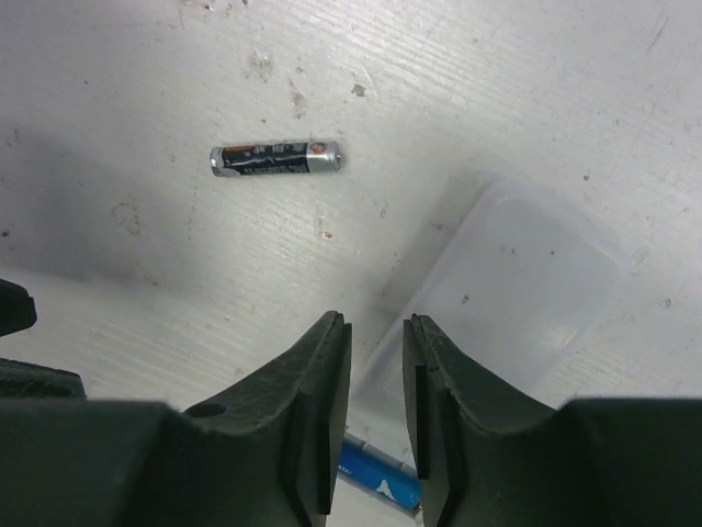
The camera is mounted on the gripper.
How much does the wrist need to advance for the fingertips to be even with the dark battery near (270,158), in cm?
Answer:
4.7 cm
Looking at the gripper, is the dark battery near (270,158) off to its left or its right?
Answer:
left
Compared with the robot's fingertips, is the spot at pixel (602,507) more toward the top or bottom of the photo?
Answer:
bottom
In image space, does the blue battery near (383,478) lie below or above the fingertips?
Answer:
below
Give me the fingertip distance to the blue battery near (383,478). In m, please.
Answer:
0.072 m
